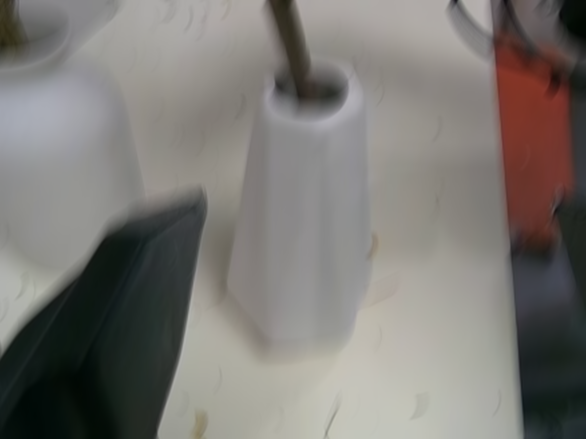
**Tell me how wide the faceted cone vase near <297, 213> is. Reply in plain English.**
I'd estimate 5.7 cm.

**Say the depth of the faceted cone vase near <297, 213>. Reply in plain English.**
Approximately 21.5 cm.

